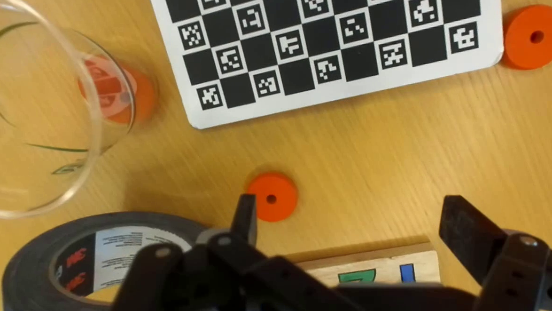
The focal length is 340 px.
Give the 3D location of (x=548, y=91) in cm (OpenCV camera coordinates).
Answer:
(17.8, -4.2, 22.0)

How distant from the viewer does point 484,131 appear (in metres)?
0.23

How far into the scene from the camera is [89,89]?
137 millimetres

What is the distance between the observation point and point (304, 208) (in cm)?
25.9

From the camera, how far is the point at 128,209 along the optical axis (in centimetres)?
27.4

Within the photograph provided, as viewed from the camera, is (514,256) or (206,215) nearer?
(514,256)

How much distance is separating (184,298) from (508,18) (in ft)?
0.78

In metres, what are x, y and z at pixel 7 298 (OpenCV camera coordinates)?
(-0.128, 0.068, 0.167)

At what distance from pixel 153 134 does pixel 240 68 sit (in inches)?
3.27

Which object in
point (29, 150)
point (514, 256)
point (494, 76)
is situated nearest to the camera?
point (514, 256)

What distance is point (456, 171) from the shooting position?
240mm

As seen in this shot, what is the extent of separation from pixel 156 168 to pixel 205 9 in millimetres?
119

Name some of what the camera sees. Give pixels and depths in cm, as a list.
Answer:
- orange disc (282, 206): 25.0 cm

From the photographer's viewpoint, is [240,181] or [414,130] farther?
[240,181]

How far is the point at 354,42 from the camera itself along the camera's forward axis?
0.687 feet

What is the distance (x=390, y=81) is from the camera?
0.21 meters

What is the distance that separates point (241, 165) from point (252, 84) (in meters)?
0.06

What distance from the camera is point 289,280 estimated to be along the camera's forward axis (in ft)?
0.29
